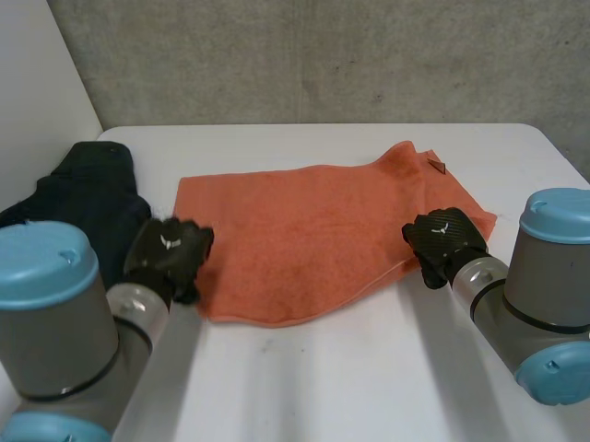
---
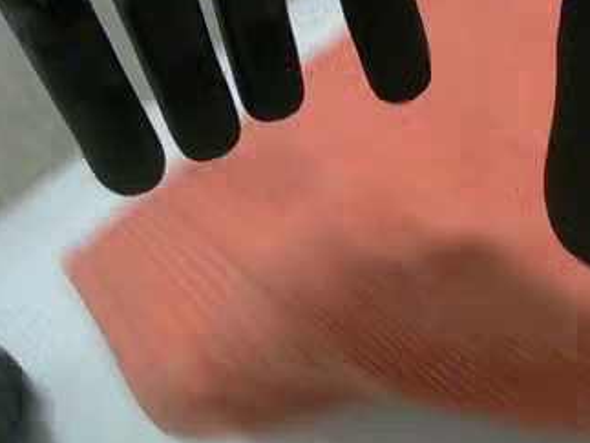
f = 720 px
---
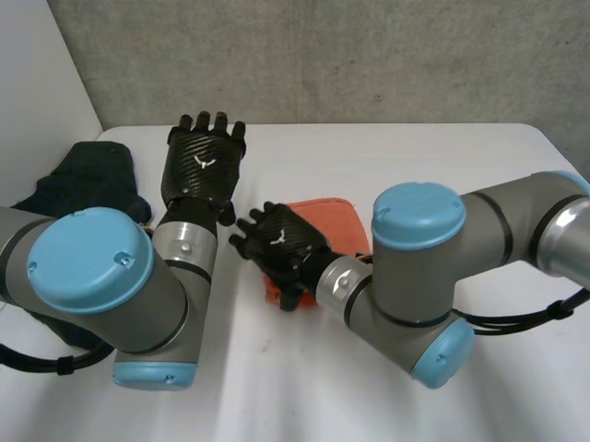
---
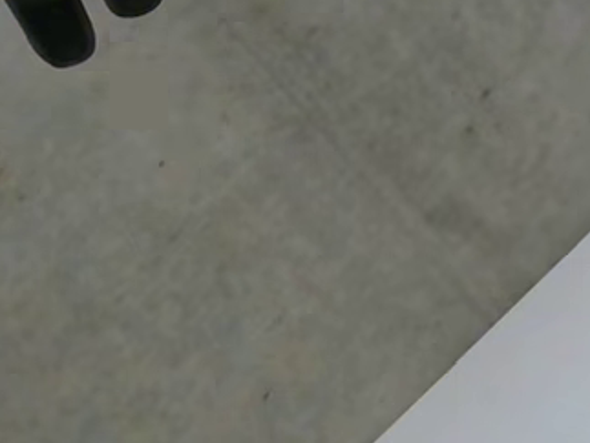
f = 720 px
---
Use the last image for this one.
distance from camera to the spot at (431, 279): 0.67 m.
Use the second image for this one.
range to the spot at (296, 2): 0.71 m.
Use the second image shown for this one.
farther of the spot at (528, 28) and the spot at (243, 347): The spot at (528, 28).
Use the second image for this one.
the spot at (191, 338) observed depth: 0.32 m.
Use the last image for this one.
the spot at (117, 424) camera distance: 0.64 m.
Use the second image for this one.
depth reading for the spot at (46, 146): 0.71 m.
